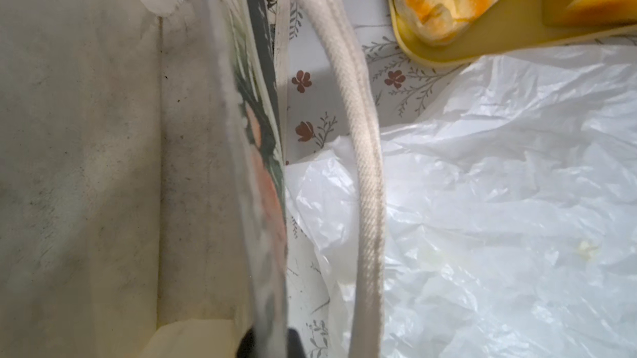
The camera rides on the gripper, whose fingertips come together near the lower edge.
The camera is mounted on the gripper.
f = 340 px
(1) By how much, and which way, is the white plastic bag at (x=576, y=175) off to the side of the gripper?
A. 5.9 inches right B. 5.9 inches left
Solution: A. 5.9 inches right
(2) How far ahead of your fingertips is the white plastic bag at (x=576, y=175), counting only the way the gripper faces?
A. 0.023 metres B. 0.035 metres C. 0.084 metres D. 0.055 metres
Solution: C. 0.084 metres
